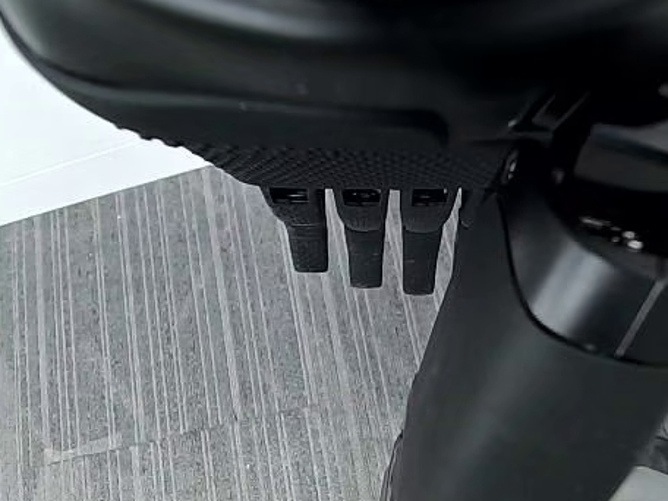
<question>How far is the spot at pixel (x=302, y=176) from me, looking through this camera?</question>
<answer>8 centimeters, roughly.</answer>
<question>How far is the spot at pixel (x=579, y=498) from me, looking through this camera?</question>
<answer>7 centimeters, roughly.</answer>
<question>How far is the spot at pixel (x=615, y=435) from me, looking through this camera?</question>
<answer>6 centimeters, roughly.</answer>
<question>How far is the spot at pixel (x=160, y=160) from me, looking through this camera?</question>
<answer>74 centimeters, roughly.</answer>
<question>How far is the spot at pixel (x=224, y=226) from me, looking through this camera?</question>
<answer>71 centimeters, roughly.</answer>
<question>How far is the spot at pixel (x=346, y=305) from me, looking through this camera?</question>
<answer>62 centimeters, roughly.</answer>
